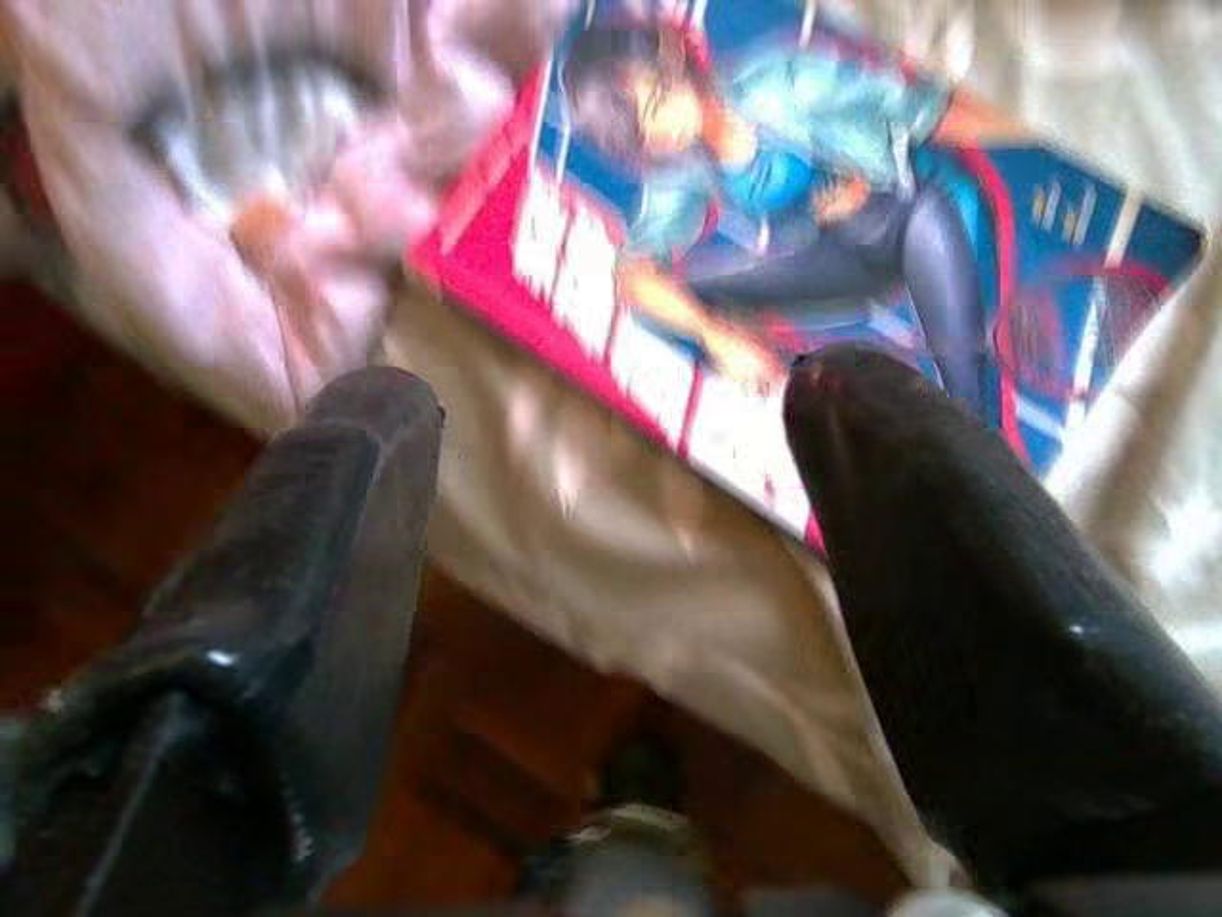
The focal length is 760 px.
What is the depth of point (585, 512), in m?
0.303
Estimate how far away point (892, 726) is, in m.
0.075
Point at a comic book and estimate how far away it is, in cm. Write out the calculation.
Position in the image: (722, 190)
Endpoints: (539, 72), (1068, 432)
Span in pixels = √((1068 − 539)² + (432 − 72)²) = 640 px
Physical span ≈ 23.8 cm
Depth = focal length × physical span / span in pixels = 760 × 23.8 / 640 = 28.3 cm
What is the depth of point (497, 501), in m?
0.315
